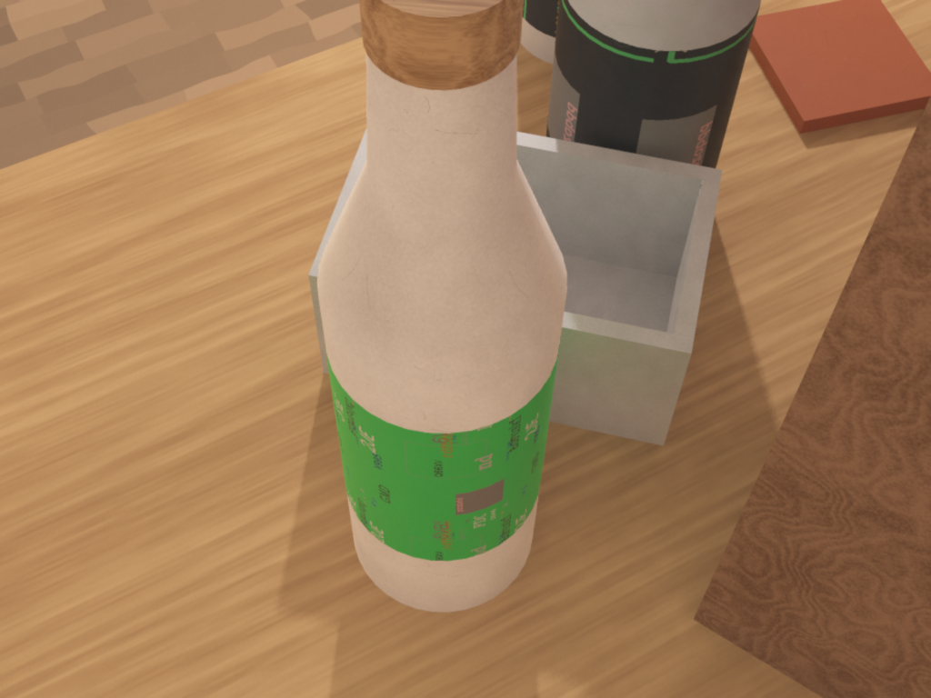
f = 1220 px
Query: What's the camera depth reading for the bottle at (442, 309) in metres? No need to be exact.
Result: About 0.27 m
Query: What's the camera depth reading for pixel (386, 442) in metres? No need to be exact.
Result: About 0.31 m
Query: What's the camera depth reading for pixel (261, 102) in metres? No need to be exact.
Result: About 0.52 m
